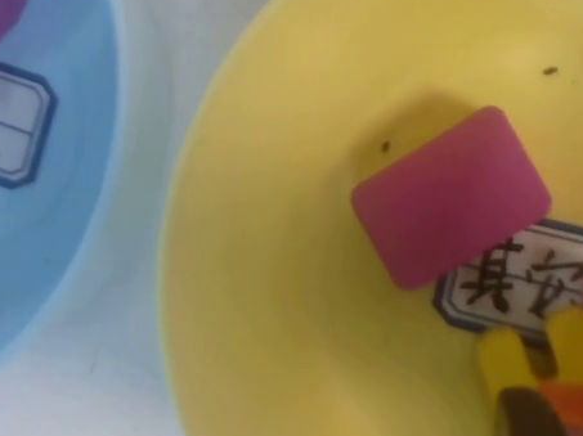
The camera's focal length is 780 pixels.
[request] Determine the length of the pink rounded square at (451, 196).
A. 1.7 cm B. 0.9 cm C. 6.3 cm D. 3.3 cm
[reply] D
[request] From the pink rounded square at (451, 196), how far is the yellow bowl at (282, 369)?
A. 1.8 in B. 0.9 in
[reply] A
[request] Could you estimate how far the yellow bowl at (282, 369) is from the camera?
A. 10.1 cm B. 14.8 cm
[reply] B
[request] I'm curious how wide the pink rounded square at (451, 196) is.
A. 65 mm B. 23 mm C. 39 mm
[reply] B
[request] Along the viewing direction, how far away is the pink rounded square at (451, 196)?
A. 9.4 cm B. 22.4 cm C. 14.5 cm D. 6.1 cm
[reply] C
